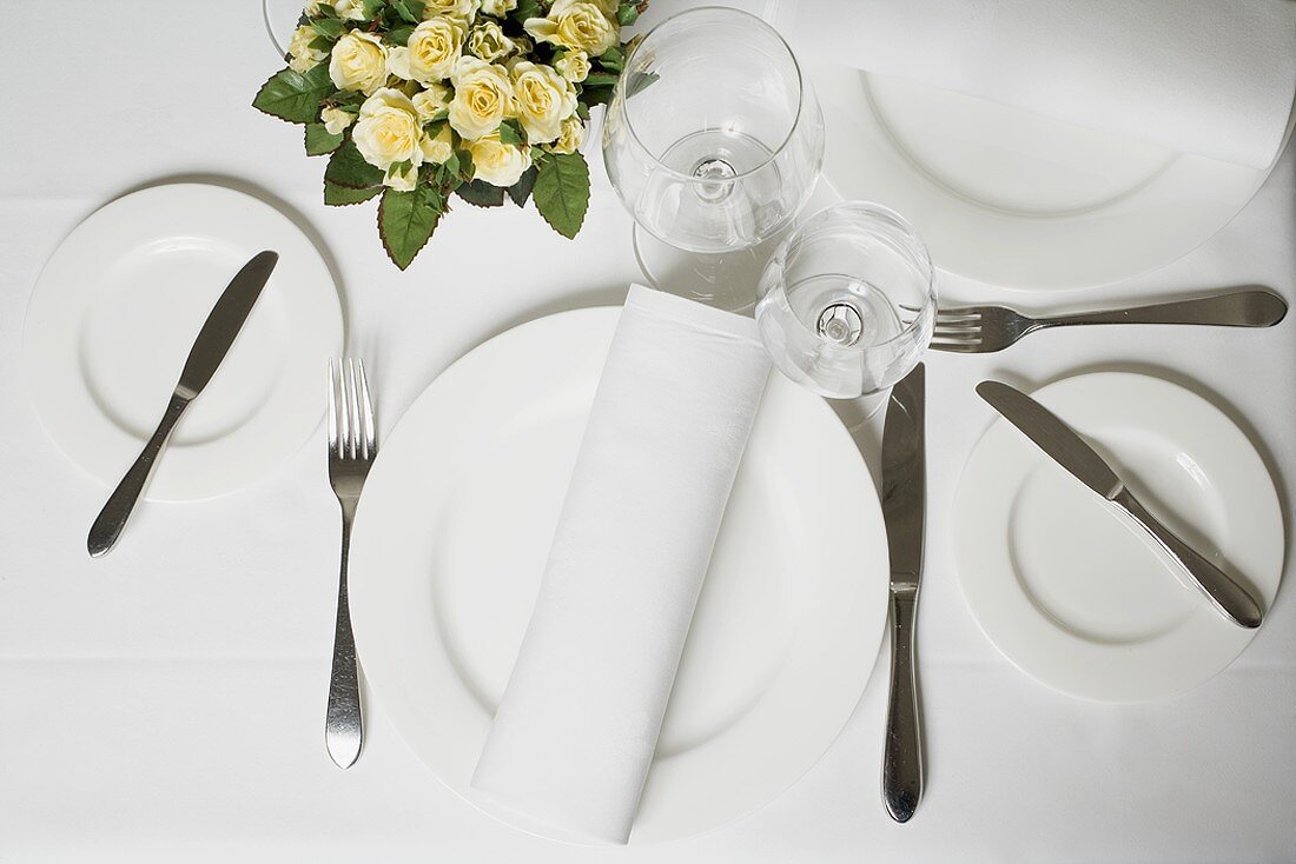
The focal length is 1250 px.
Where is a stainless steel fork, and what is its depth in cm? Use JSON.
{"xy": [348, 491], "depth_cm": 63.9}
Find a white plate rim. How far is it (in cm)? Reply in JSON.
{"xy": [696, 824], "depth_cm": 59.7}
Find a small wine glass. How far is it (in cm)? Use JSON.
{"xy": [850, 300], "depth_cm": 63.5}
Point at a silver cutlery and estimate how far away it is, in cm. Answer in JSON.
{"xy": [903, 590], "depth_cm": 63.7}
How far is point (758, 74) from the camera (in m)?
0.60
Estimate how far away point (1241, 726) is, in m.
0.64
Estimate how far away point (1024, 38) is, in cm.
61.7
